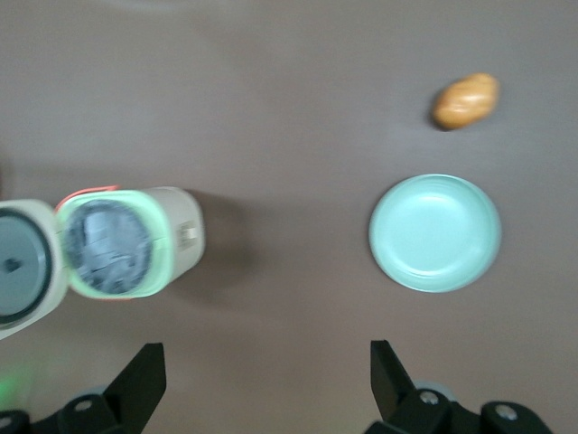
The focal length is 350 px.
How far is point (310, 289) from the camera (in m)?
0.644
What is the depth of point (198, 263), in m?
0.674
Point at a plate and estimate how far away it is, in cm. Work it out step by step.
Pixel: (434, 226)
Opposite edges: (369, 233), (500, 233)
Span in the image = 500 - 369 = 131 px
Actual span ≈ 20.9 cm
Distance = focal length · actual span / span in the image = 350 · 20.9 / 131 = 55.8 cm
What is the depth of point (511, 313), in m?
0.591
